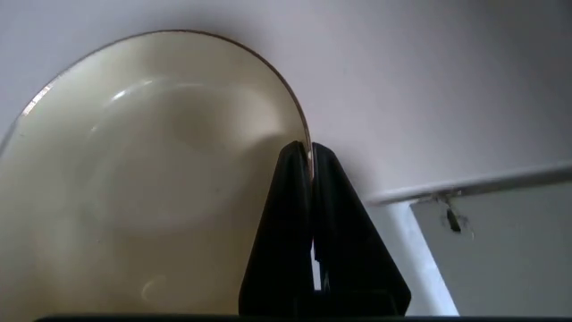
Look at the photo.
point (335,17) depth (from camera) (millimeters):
171
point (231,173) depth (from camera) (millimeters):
152
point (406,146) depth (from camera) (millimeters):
151
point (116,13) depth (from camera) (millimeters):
190
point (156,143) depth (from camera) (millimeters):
157
